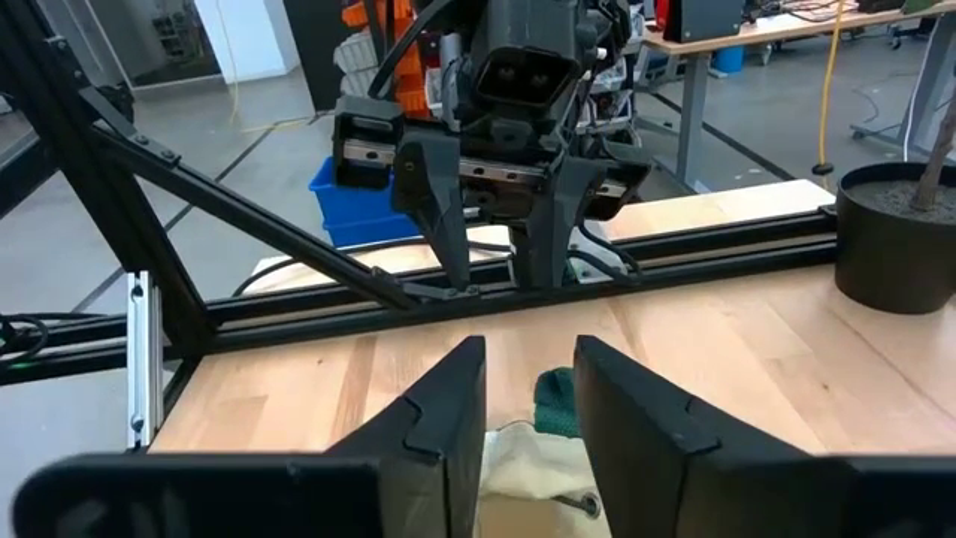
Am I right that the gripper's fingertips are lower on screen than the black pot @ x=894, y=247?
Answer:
yes
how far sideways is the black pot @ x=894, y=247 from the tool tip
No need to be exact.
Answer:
320mm right
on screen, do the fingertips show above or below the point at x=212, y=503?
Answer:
above
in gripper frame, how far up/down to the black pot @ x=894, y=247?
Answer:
61mm down
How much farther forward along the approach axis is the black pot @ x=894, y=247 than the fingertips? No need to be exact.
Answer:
272mm
